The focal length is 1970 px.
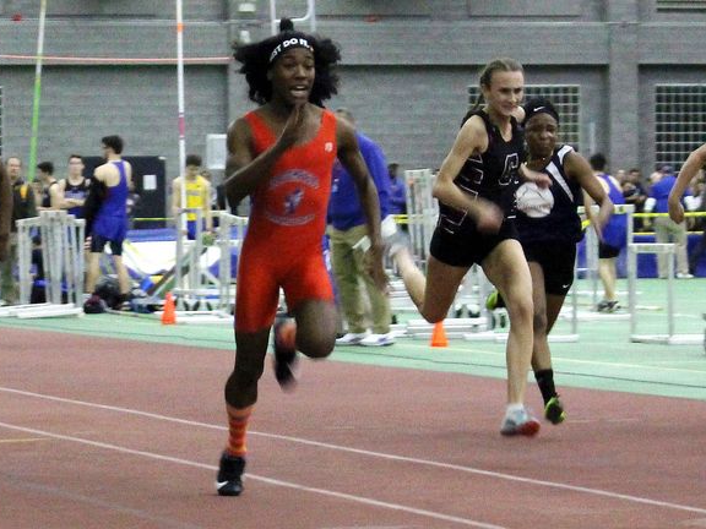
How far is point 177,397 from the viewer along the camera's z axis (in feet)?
45.2

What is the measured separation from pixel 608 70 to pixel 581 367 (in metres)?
26.9

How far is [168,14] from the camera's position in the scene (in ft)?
131

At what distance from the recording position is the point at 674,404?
13053 mm

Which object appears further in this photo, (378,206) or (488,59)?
(488,59)

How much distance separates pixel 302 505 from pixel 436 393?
5646 mm

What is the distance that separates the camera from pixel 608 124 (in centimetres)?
4284

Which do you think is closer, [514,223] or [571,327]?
[514,223]

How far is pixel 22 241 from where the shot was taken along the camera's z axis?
2513 centimetres

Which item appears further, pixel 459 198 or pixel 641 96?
pixel 641 96

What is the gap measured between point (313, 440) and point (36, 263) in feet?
52.2

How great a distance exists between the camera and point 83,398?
45.0 feet

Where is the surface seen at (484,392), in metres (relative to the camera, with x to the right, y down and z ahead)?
(0.94, 0.92, 14.12)

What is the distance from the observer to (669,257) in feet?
58.9

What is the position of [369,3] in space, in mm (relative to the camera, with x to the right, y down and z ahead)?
(346, -5468, 41250)

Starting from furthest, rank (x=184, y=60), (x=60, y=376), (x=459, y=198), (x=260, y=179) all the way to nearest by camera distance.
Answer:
(x=184, y=60), (x=60, y=376), (x=459, y=198), (x=260, y=179)

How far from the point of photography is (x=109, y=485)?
9.12 meters

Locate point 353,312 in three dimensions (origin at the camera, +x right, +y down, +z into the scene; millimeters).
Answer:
(6, 454, 18516)

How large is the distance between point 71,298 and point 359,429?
13365 millimetres

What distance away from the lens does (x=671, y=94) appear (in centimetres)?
4334

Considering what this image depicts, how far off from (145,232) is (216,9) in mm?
10540

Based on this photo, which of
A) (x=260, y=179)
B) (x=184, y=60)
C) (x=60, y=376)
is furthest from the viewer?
(x=184, y=60)

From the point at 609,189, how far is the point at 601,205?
13026 mm
